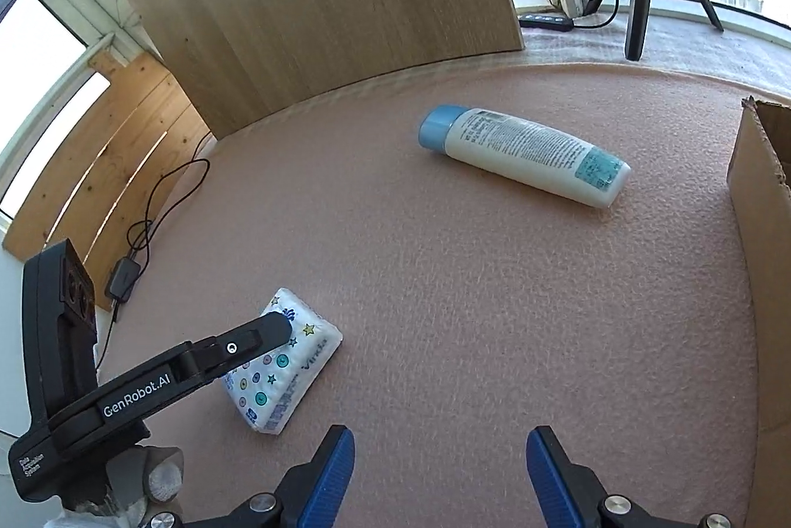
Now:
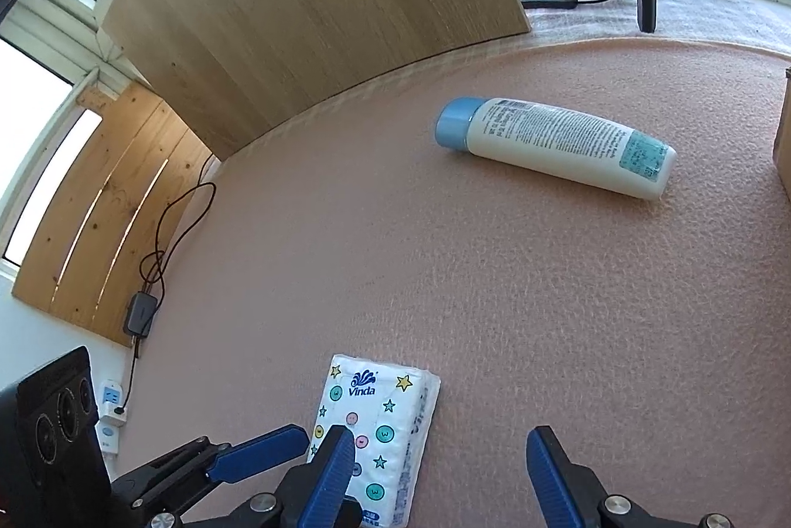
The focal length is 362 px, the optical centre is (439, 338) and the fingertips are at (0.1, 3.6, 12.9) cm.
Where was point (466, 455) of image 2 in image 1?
[411, 417]
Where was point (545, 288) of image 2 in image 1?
[496, 276]
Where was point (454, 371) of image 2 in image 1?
[409, 342]
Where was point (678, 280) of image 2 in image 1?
[617, 278]
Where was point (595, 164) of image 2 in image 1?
[554, 173]
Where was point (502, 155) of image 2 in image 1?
[474, 160]
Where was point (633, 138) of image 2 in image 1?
[591, 153]
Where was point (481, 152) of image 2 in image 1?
[456, 155]
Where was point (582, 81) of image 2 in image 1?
[560, 100]
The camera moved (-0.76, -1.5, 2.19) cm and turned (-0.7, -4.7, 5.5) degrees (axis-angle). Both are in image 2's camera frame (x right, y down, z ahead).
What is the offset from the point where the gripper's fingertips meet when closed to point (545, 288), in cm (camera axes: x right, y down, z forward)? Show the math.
In image 1: (496, 276)
Lens distortion: too large to triangulate
Depth ≈ 16.3 cm
Right of the camera ≈ 5.0 cm
Down from the camera ≈ -2.3 cm
From the fingertips = (right, down, depth) − fingertips = (5.0, -2.3, 16.3) − (0.1, 3.6, 12.9) = (4.9, -5.9, 3.4) cm
If I closed now, would that point be between the fingertips? no
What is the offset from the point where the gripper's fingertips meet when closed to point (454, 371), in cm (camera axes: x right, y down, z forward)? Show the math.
In image 1: (409, 342)
Lens distortion: small
With the camera's turn undone = (409, 342) rotated by (0.7, 4.7, -5.5) degrees = (439, 339)
Shift in y = 339 − 371 = -32 px
Pixels from centre = 339 − 338 = 1 px
Depth = (focal length × move down − pixels from centre × move ahead) ÷ shift = (362 × (-1.5) − 1 × 2.19) ÷ (-32) = (-543 − 2.19) ÷ (-32) = -545.19 ÷ (-32) = 17.0 cm
Right of the camera = (x − centre x) × depth ÷ focal length = (454 − 439) × 17.0 ÷ 362 = 0.7 cm
Down from the camera = (y − centre y) × depth ÷ focal length = (371 − 338) × 17.0 ÷ 362 = 1.5 cm
From the fingertips = (right, down, depth) − fingertips = (0.7, 1.5, 17.0) − (0.1, 3.6, 12.9) = (0.6, -2.1, 4.1) cm
If I closed now, would that point be between the fingertips? no
